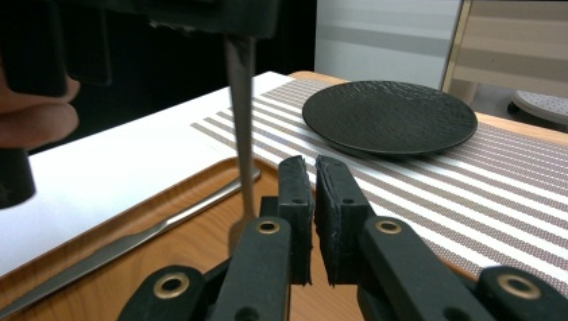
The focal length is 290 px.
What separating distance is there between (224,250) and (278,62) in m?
1.294

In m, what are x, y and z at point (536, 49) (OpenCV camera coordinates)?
(0.927, -0.409, 1.069)

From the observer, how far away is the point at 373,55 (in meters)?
1.476

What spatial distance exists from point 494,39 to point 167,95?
1264 millimetres

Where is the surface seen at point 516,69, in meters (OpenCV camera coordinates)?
(0.907, -0.356, 1.136)

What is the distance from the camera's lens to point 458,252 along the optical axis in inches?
8.54

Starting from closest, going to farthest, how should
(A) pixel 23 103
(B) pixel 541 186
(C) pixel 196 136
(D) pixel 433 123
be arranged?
(A) pixel 23 103 < (B) pixel 541 186 < (D) pixel 433 123 < (C) pixel 196 136

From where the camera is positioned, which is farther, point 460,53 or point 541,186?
point 460,53

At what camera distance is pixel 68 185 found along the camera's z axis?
12.31 inches

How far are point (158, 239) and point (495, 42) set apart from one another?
139.8 cm

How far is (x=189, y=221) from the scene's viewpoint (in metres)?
0.255

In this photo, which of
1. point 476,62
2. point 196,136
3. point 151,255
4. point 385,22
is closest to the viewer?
point 151,255

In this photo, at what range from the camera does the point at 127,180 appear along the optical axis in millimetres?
317

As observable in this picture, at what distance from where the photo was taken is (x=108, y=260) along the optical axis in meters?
0.218

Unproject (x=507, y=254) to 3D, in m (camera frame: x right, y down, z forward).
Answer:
(0.165, 0.069, 0.214)

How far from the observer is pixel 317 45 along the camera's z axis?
65.72 inches

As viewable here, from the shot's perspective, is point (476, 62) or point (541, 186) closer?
point (541, 186)

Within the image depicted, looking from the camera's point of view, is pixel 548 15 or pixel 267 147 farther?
pixel 548 15

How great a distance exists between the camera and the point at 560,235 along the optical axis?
0.225 m

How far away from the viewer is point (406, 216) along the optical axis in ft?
0.818

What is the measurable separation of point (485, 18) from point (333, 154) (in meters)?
1.202

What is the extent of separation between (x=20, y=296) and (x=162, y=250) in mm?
91

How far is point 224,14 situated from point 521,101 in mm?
1944
